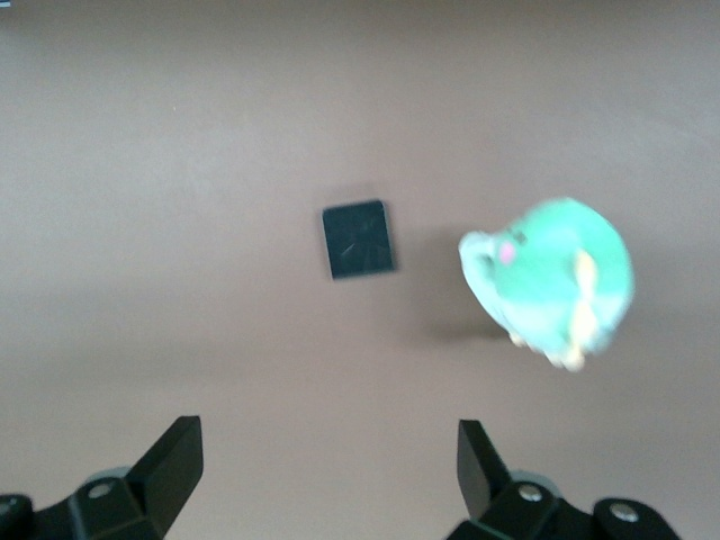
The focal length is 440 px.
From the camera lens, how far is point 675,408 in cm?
50.8

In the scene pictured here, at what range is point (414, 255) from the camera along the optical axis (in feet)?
1.650

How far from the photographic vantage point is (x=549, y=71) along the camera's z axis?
18.23 inches

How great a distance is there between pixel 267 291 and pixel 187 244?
0.111 metres

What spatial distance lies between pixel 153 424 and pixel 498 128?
0.555 meters

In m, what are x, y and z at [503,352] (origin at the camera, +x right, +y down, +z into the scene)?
(0.166, 0.096, 0.513)

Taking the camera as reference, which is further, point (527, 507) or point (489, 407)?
point (489, 407)

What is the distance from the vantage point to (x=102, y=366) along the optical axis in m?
0.550

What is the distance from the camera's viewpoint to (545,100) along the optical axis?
1.535 ft

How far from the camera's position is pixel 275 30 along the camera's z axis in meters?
0.475

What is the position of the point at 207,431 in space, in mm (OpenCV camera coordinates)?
(-199, 205, 554)

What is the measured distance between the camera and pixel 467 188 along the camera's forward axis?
0.488m

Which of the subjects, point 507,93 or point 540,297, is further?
point 507,93

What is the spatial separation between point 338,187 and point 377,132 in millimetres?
75

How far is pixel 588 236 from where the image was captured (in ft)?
1.053

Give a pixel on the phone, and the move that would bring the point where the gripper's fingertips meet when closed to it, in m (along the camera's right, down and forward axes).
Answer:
(360, 239), offset (0.008, -0.098, 0.341)

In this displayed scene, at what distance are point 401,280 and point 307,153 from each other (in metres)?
0.180
